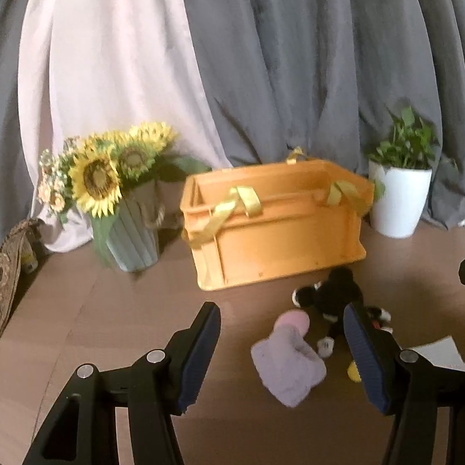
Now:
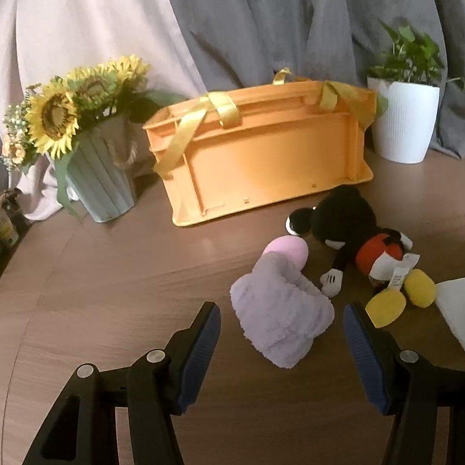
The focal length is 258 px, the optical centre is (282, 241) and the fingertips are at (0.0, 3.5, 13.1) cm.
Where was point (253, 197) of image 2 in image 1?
[266, 271]
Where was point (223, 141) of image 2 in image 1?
[246, 226]
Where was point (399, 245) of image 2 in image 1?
[378, 321]
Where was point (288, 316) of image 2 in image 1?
[296, 373]
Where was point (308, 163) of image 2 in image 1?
[313, 246]
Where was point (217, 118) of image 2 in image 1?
[244, 210]
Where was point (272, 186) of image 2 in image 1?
[282, 263]
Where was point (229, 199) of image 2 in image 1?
[247, 271]
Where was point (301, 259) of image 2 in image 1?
[304, 329]
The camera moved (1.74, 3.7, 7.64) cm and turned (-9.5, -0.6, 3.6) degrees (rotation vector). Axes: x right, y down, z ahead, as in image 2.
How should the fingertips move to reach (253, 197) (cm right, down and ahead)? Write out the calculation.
Same point in image 1: (266, 271)
Lens distortion: small
Corrected for the turn = (266, 271) rotated by (9.5, 0.6, -3.6) degrees = (269, 229)
Parallax in y = 229 - 197 = 32 px
Pixels from centre = 229 - 241 = -12 px
Depth = (focal length * move down - pixels from centre * move ahead) / parallax = (258 * 3.7 - (-12) * 7.64) / 32 = (954.6 - (-91.68)) / 32 = 1046.28 / 32 = 32.7 cm
Right of the camera = (x - centre x) * depth / focal length = (253 - 282) * 32.7 / 258 = -3.7 cm
Down from the camera = (y - centre y) * depth / focal length = (197 - 241) * 32.7 / 258 = -5.6 cm
From the fingertips = (right, down, depth) - fingertips = (-3.7, -5.6, 32.7) - (0.0, 3.5, 13.1) = (-3.7, -9.1, 19.6) cm
Would the fingertips close on that exact spot? no
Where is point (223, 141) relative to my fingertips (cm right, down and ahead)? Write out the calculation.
Same point in image 1: (246, 226)
Lens distortion: too large to triangulate
Depth ≈ 26.6 cm
Right of the camera ≈ -6.6 cm
Down from the camera ≈ -11.1 cm
From the fingertips = (right, down, depth) - fingertips = (-6.6, -11.1, 26.6) - (0.0, 3.5, 13.1) = (-6.6, -14.6, 13.5) cm
Would the fingertips close on that exact spot? no
